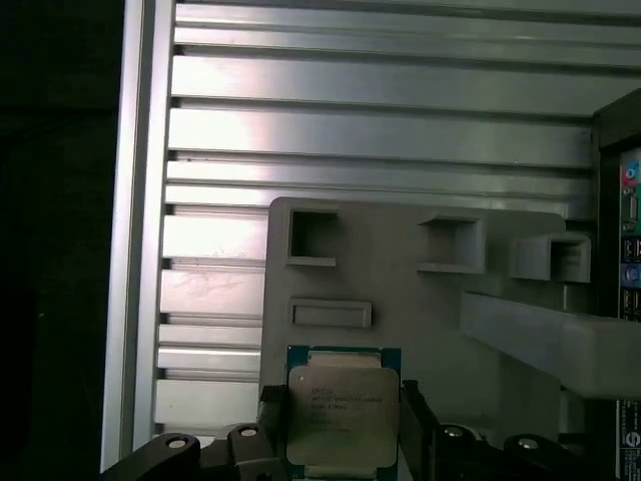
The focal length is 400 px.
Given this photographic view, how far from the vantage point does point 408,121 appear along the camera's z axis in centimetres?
29.7

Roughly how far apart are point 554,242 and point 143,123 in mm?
297

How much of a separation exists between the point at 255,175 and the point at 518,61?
8.56 inches

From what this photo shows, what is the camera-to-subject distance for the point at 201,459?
0.336 feet

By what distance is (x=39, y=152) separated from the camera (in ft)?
3.609

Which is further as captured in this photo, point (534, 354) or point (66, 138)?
point (66, 138)

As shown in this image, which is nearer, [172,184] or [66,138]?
[172,184]

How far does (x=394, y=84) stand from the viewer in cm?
29.7

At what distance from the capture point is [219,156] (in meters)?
0.295

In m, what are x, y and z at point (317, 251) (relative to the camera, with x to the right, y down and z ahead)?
(0.000, 0.005, 0.285)

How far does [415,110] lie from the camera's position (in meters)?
0.297

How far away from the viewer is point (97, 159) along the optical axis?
1105 millimetres

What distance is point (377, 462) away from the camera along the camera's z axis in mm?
148

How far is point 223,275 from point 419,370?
157 millimetres

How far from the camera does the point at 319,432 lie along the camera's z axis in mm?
149

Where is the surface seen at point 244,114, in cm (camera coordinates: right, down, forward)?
(-5.4, -9.6, 29.4)

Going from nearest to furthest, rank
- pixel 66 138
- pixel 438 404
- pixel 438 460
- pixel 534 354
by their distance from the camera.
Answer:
pixel 438 460
pixel 534 354
pixel 438 404
pixel 66 138

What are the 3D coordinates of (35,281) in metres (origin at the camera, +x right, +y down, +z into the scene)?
(-0.793, 0.102, 1.103)

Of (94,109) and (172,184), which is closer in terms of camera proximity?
(172,184)

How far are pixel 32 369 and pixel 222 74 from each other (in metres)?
1.186

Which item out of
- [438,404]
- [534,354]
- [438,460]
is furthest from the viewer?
[438,404]

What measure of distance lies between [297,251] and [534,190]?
0.602 feet

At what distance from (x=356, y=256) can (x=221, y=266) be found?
0.321 feet
